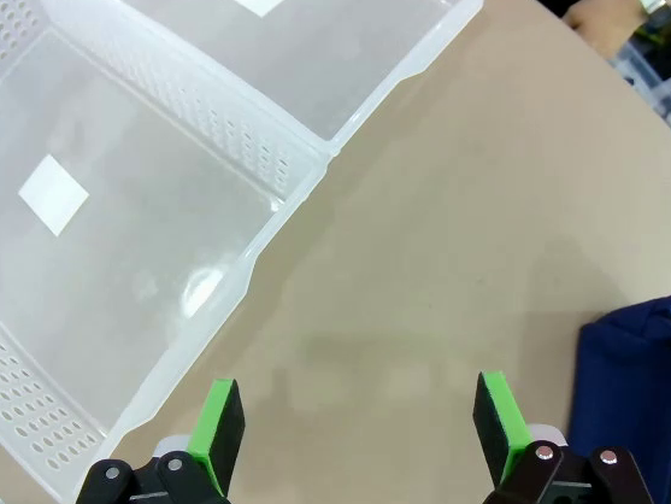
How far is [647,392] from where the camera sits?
21.6 cm

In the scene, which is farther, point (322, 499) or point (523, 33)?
point (523, 33)

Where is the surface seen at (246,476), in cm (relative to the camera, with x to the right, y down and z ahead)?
(-5.6, 13.7, 24.0)

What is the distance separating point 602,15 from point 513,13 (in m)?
0.172

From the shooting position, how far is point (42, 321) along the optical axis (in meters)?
0.237

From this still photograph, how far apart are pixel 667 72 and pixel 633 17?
1.469 meters

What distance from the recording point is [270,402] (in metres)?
0.250

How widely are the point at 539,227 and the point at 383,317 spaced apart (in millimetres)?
131

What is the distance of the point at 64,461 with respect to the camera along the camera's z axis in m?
0.179

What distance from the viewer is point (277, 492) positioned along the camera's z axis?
9.47 inches

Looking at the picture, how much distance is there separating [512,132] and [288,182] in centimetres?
17.4

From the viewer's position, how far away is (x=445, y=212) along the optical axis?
0.922ft

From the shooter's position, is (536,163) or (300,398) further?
(536,163)

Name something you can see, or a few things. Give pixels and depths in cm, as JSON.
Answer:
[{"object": "navy pouch", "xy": [629, 409], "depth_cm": 22.6}]

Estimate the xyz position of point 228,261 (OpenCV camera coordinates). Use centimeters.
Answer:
(-6.4, 0.5, 25.7)

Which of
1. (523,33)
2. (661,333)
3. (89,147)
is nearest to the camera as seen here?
(661,333)

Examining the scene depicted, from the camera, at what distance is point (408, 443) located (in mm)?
255

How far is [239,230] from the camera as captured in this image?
0.260m
